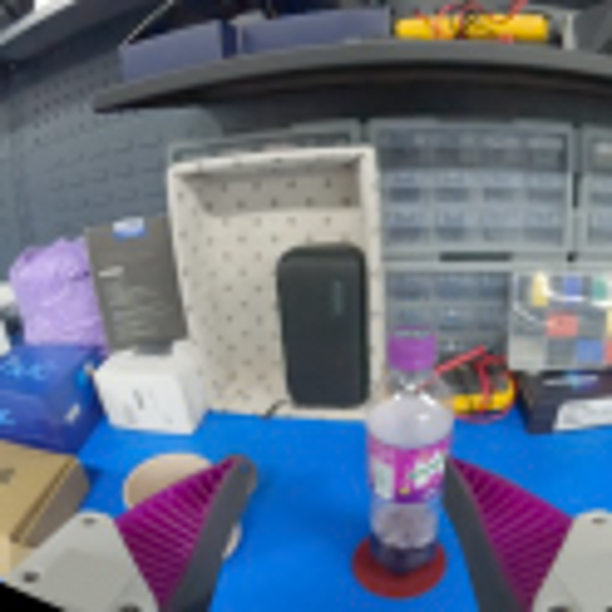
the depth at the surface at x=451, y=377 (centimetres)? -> 55 cm
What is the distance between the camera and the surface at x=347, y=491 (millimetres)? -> 445 mm
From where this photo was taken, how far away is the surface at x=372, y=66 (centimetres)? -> 40 cm
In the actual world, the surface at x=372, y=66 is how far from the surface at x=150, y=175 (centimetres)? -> 52 cm
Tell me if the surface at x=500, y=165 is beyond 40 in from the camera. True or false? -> False
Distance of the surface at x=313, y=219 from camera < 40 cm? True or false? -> False
